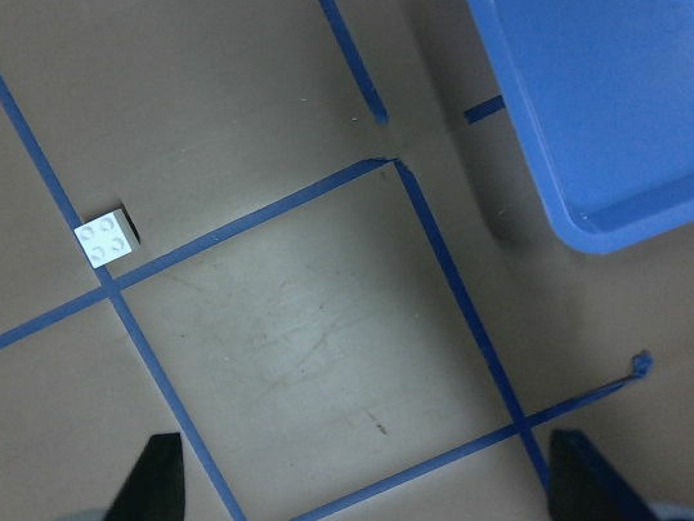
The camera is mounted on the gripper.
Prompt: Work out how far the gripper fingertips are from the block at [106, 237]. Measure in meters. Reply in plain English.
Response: The gap between the jaw tips and the block at [106, 237] is about 0.341 meters.

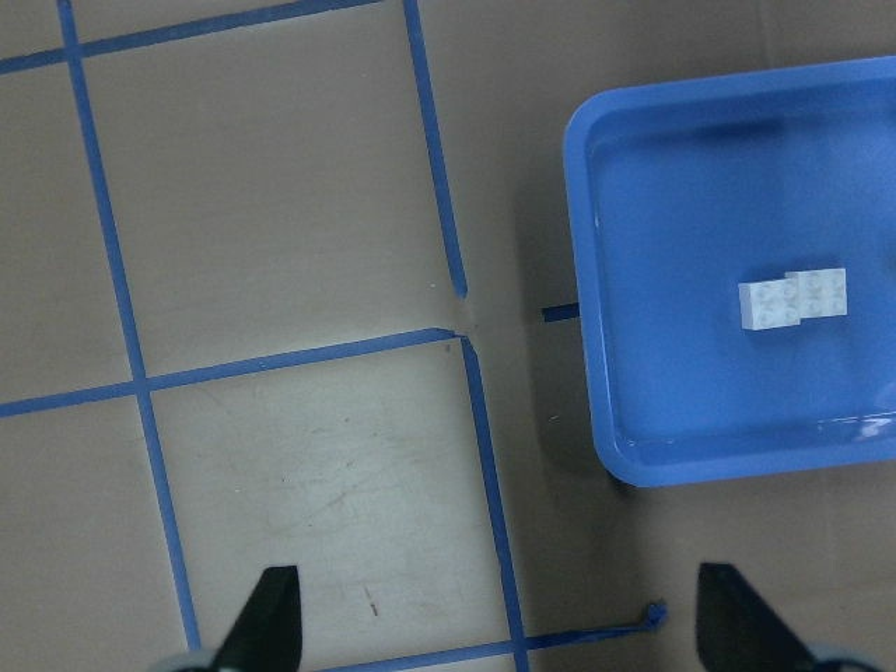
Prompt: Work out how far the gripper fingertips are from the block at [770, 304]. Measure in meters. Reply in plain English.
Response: The gap between the jaw tips and the block at [770, 304] is about 0.358 meters.

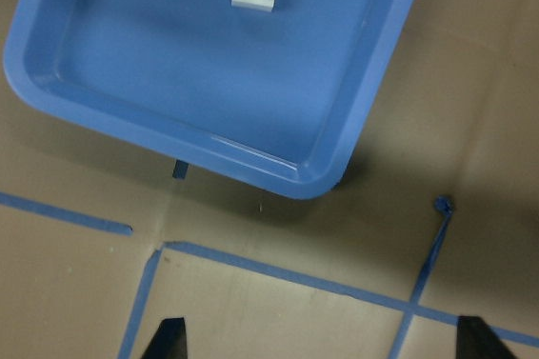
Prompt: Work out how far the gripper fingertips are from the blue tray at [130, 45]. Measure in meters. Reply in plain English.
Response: The gap between the jaw tips and the blue tray at [130, 45] is about 0.289 meters.

